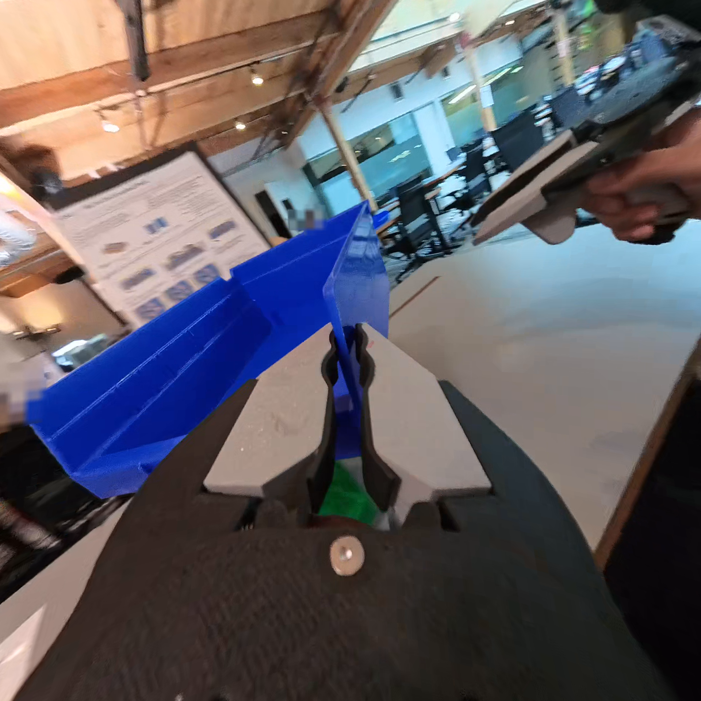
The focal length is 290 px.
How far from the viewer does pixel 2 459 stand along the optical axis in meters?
1.52

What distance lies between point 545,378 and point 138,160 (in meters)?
6.59

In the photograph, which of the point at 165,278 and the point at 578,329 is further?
the point at 165,278

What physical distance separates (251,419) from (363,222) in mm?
224

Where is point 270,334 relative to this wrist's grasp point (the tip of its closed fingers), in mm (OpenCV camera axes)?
(-112, -7, 260)

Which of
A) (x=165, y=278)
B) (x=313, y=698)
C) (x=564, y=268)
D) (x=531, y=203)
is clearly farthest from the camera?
(x=564, y=268)

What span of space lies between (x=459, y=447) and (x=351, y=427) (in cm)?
7.3

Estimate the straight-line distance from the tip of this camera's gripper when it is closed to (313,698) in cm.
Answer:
13.0

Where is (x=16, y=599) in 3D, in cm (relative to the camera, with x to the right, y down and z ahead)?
(-66.2, 49.4, 58.4)

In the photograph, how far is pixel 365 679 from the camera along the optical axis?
0.04m

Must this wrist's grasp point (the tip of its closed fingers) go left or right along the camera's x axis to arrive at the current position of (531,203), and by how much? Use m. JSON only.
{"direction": "right", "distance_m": 0.144}

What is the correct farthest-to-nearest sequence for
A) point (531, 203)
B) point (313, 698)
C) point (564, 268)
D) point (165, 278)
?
point (564, 268) > point (165, 278) > point (531, 203) > point (313, 698)

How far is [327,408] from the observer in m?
0.08

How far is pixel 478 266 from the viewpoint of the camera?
83.4 cm

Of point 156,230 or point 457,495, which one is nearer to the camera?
point 457,495

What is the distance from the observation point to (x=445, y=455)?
7.1cm

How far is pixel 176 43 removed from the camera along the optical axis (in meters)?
3.31

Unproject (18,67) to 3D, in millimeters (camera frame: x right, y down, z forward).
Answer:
(-2936, -2501, 2598)

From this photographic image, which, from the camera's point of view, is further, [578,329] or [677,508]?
[578,329]

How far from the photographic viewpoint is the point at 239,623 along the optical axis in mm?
43

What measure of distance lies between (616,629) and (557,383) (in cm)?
39.4

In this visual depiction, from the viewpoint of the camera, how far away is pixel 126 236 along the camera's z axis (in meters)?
0.53

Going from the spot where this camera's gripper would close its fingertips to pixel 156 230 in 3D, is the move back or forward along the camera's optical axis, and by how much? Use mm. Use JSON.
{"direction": "forward", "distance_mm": 397}

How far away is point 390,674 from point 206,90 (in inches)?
241.72

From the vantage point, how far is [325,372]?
101 mm

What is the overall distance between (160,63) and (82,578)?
15.857 ft

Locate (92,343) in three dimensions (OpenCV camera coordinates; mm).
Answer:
(-1457, -42, 1663)
